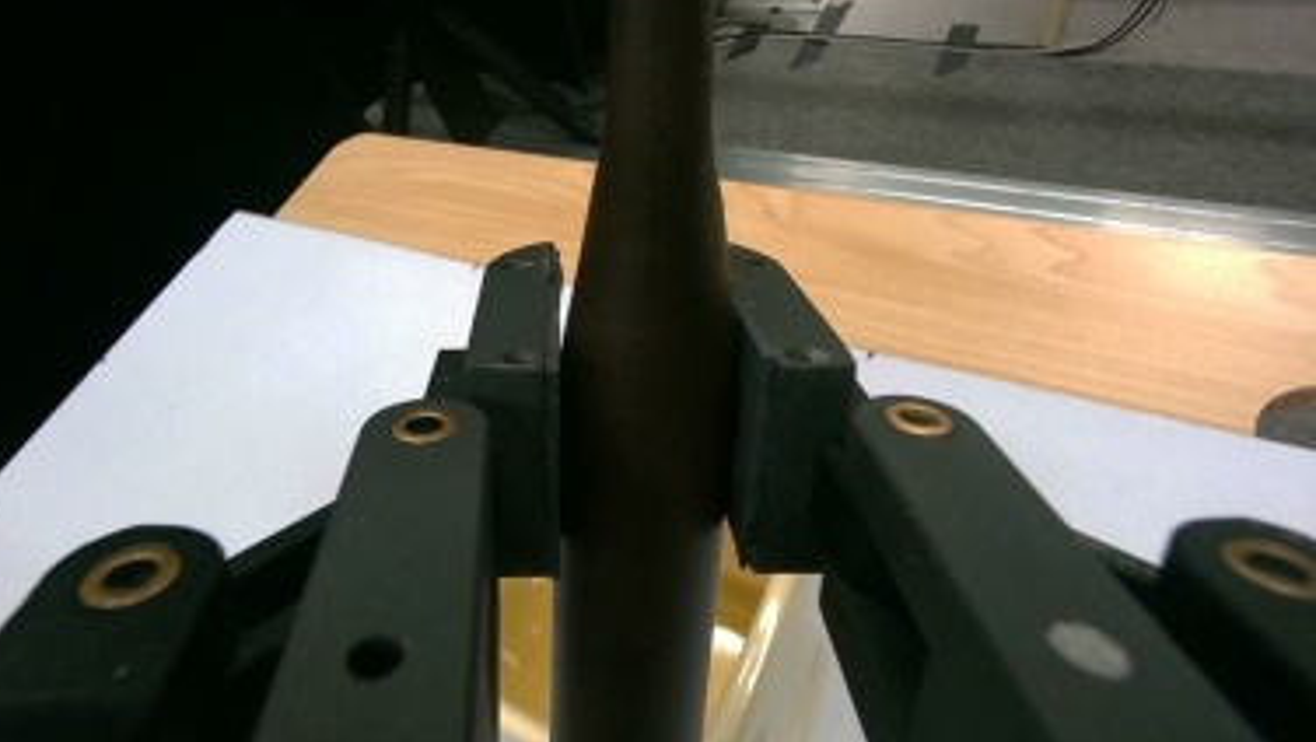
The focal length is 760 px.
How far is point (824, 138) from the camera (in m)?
1.381
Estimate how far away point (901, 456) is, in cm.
6.8
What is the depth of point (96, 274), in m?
0.905
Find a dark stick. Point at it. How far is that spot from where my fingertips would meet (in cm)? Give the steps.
Where the fingertips would meet: at (633, 369), depth ~ 11.2 cm
Dark stick: at (649, 348), depth ~ 8.1 cm
Forward = object depth - fingertip depth = 8.1 - 11.2 = -3.1 cm
Right of the fingertips ~ -0.1 cm
Down from the fingertips ~ -0.4 cm
Distance = sqrt(forward**2 + right**2 + down**2) = sqrt((-3.1)**2 + (-0.1)**2 + (-0.4)**2) = 3.1 cm
